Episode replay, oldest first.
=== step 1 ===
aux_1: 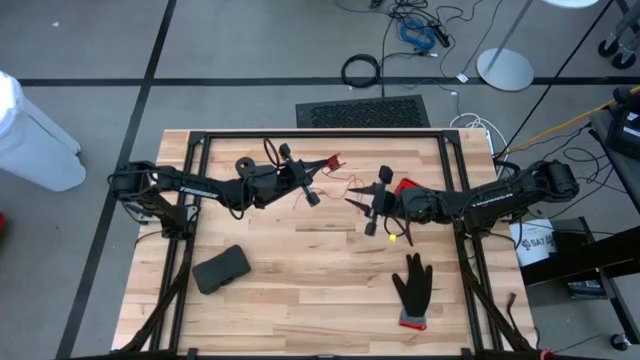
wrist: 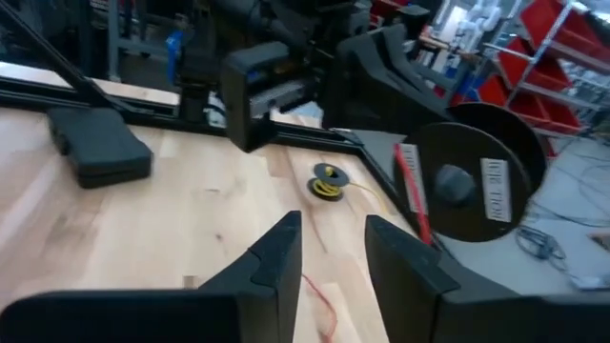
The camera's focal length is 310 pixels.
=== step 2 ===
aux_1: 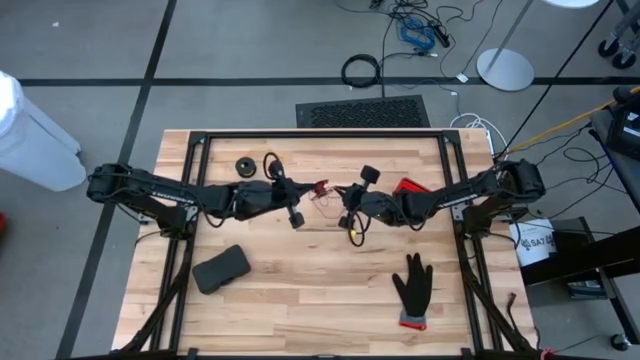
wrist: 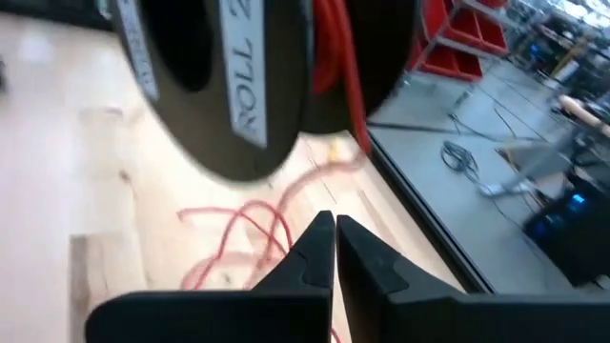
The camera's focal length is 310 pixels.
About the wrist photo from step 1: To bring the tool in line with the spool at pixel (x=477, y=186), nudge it right.
